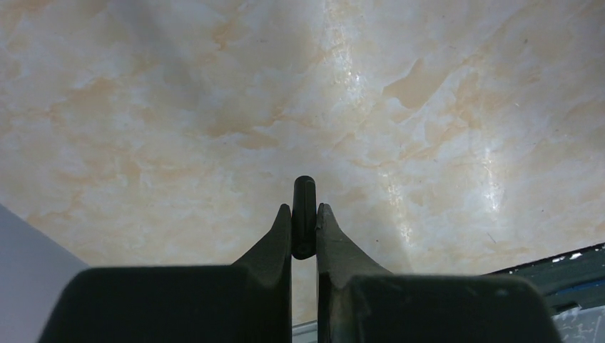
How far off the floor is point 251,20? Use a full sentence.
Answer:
Measured up from the floor, point 251,20 is at 0mm.
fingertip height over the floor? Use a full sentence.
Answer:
The fingertips are 83mm off the floor.
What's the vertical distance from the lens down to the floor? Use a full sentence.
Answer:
The camera is 191mm above the floor.
